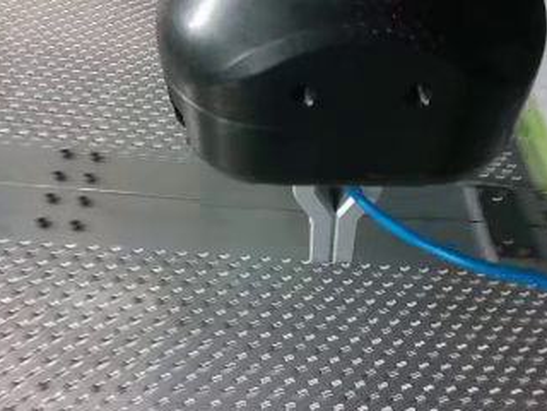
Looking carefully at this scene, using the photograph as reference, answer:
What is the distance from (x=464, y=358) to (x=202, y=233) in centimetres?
27.0

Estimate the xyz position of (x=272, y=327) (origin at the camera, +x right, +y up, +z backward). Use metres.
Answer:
(-0.001, -0.109, -0.460)

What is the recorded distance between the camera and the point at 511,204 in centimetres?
58.0

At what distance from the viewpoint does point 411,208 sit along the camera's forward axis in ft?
1.853

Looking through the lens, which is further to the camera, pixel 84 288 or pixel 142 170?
pixel 142 170

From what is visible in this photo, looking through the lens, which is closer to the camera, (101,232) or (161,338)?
(161,338)

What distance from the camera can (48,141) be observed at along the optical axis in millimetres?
568

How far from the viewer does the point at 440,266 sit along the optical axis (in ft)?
1.704

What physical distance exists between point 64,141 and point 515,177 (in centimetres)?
51.6

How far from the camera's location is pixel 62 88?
0.623 metres

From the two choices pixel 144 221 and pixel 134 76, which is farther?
pixel 134 76

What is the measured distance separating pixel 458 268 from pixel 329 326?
0.156 metres

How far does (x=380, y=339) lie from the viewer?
459 millimetres

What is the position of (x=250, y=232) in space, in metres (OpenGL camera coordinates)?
(-0.023, -0.027, -0.521)

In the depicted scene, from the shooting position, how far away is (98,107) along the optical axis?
24.04 inches

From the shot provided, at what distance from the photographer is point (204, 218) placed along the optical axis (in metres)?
0.526

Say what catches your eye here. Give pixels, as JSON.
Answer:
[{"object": "blue cable", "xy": [476, 268]}]

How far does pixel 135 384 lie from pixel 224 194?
21.1 centimetres
